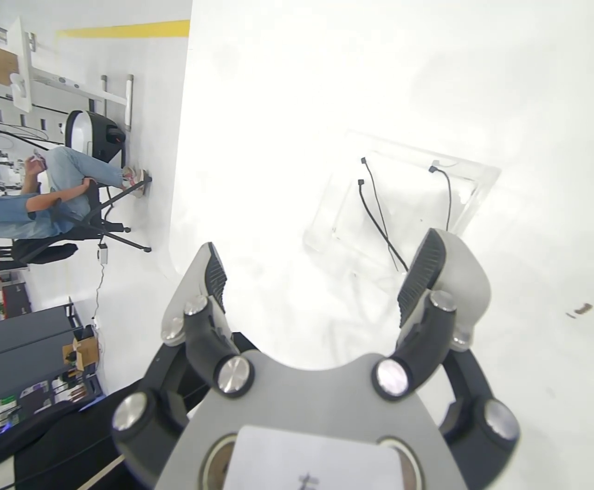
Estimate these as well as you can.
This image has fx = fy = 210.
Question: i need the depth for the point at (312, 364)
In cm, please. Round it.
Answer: roughly 22 cm

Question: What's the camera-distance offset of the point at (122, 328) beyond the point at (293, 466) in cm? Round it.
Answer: roughly 252 cm

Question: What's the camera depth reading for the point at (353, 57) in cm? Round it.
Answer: roughly 17 cm

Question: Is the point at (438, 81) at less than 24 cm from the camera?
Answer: yes

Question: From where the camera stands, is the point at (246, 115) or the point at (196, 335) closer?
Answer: the point at (196, 335)

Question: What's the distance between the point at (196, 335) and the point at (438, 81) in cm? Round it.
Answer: roughly 20 cm

